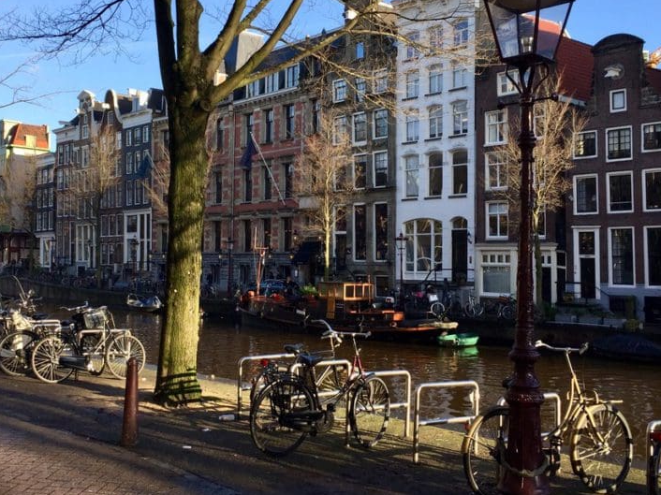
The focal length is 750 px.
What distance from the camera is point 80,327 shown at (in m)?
12.6

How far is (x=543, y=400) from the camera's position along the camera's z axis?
606 centimetres

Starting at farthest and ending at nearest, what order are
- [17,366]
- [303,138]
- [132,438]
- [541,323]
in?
[303,138] → [541,323] → [17,366] → [132,438]

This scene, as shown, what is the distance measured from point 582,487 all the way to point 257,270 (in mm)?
43398

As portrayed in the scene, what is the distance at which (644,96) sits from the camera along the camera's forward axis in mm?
32490

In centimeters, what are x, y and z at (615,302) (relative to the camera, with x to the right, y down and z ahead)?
(1209, 234, 3267)

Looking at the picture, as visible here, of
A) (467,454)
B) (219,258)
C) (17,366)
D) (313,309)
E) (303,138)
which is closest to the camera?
(467,454)

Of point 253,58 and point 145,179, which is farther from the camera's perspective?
point 145,179

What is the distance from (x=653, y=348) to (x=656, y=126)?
12.1m

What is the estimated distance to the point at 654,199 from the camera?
32.1 meters

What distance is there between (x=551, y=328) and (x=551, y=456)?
886 inches

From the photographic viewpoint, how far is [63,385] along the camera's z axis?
37.1ft

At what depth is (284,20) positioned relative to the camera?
10.1 m

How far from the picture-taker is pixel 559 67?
35793 millimetres

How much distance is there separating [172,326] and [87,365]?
2892mm

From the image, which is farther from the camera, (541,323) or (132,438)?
(541,323)

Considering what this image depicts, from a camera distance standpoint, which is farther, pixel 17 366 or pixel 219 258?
pixel 219 258

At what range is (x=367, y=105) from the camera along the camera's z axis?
13904 millimetres

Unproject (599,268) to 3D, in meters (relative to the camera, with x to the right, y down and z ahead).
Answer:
(11.70, 0.89, 33.44)

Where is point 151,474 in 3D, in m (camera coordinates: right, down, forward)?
(-1.55, 1.96, 6.45)

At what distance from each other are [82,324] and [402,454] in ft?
23.2

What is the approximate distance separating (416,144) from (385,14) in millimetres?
30838

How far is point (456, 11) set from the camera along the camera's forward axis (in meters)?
10.6
